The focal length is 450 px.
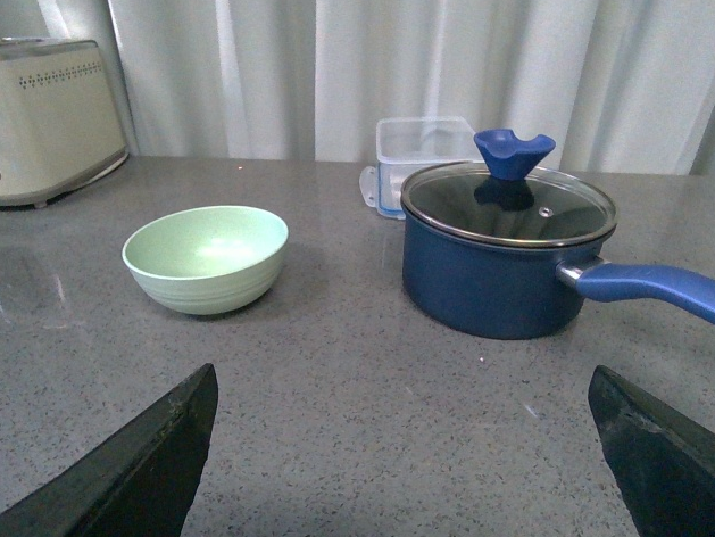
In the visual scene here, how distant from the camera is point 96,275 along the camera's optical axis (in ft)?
1.461

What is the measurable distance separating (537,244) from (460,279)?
2.42 inches

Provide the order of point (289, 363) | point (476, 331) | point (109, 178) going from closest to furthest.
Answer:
point (289, 363) < point (476, 331) < point (109, 178)

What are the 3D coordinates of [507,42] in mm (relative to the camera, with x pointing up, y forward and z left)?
(334, 670, -222)

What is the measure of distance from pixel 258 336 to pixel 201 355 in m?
0.046

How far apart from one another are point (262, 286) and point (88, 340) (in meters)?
0.144

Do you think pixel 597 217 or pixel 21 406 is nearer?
pixel 21 406

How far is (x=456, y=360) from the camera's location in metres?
0.340

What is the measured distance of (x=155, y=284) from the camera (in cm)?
33.9

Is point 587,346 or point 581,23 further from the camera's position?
point 581,23

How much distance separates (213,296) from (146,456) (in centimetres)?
28.9

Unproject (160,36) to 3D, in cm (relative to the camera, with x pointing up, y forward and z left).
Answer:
(35.9, 70.1, 30.5)

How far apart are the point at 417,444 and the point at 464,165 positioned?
0.276m

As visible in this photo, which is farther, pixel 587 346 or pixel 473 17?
pixel 473 17

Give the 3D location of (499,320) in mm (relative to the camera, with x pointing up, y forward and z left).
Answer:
(-40, 349, -110)

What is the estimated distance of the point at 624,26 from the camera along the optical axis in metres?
0.634

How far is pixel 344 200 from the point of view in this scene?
0.621 m

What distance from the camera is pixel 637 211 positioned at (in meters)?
0.596

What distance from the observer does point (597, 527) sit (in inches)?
8.97

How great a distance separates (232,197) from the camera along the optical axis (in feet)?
2.075

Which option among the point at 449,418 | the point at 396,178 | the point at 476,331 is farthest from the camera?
the point at 396,178

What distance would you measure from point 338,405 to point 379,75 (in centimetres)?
56.9

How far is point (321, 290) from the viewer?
0.423 metres
